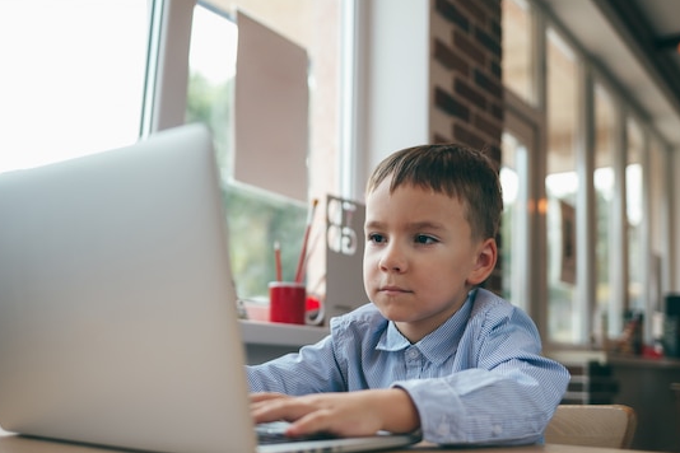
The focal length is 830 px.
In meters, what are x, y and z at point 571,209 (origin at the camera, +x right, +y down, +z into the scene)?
(1.26, -0.09, 4.56)

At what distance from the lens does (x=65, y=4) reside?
166cm

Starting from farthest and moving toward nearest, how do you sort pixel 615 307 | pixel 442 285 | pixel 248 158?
pixel 615 307 > pixel 248 158 > pixel 442 285

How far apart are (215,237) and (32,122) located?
1147mm

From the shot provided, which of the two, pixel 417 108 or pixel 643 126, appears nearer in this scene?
pixel 417 108

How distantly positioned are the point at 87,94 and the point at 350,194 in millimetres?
1019

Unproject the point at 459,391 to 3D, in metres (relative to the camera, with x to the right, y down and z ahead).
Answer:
(0.11, 0.15, 0.77)

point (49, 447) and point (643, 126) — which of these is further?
point (643, 126)

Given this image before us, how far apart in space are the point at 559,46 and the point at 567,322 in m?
1.54

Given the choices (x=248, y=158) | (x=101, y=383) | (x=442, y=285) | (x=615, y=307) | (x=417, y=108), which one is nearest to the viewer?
(x=101, y=383)

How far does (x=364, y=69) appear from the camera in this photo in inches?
104

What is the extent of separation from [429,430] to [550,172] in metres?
4.01

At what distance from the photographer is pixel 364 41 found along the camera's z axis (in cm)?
266

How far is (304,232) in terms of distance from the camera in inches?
88.3

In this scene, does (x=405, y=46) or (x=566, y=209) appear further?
(x=566, y=209)

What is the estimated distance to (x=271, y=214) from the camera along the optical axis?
2.21 metres

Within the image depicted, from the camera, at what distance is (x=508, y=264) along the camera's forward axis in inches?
155

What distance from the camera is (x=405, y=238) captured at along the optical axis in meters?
1.08

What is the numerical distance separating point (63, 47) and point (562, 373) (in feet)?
3.98

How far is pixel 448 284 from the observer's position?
1098 millimetres

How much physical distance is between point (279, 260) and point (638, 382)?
10.4ft

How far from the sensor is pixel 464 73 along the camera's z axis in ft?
9.18

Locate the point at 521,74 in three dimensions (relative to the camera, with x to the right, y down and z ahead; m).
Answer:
(0.91, -0.77, 4.22)
